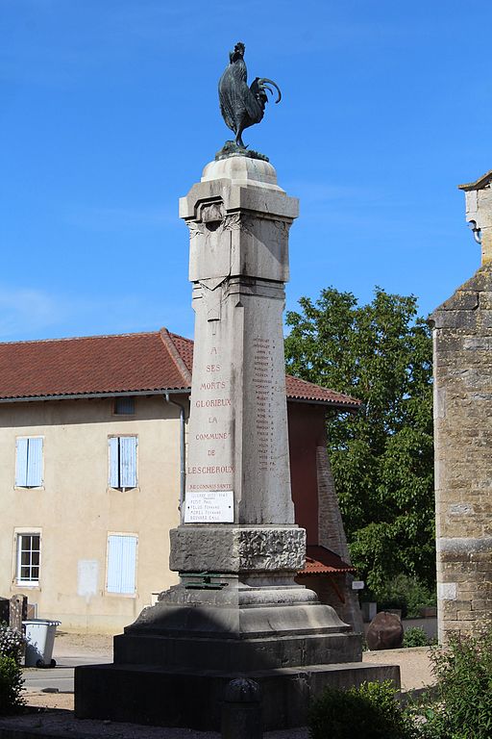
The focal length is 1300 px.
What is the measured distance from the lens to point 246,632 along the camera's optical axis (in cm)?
1012

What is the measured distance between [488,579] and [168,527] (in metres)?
9.64

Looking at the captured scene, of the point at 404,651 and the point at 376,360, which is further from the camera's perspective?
the point at 376,360

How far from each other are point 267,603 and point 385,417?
86.0ft

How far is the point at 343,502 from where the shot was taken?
34281mm

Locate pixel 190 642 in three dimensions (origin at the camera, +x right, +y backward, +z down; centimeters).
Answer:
(-43, -1025, 214)

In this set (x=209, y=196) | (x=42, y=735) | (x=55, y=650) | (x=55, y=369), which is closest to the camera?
(x=42, y=735)

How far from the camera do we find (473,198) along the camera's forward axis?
66.4ft

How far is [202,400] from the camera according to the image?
35.8 feet

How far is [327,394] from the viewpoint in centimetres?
3014

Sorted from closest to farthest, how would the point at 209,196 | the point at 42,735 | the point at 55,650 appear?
the point at 42,735 → the point at 209,196 → the point at 55,650

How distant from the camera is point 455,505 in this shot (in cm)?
1916

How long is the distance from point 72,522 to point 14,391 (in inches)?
130

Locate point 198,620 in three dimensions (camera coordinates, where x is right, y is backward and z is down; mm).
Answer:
(-381, -10453, 2007)

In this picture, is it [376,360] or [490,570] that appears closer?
[490,570]

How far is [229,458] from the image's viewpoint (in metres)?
10.6

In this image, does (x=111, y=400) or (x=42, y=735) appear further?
(x=111, y=400)

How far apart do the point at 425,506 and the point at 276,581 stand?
23707 millimetres

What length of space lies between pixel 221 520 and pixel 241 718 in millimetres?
2888

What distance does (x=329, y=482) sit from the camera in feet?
96.9

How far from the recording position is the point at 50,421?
2920cm

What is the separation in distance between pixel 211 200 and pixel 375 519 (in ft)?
80.8

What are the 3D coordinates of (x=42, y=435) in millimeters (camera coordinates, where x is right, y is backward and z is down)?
(-4560, -29250, 1477)
